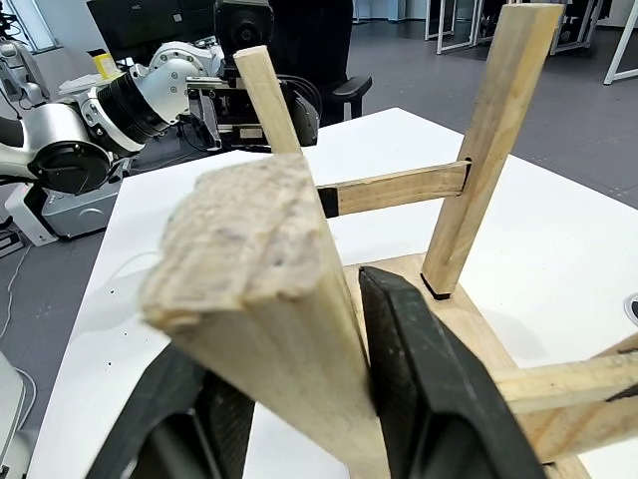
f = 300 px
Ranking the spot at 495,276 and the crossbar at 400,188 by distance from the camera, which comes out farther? spot at 495,276
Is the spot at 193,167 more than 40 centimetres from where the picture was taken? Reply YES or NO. YES
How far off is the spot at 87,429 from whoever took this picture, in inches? 10.6
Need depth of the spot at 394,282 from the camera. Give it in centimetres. 7.7
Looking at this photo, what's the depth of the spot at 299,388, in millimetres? 66
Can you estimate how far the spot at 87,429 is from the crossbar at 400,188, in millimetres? 336
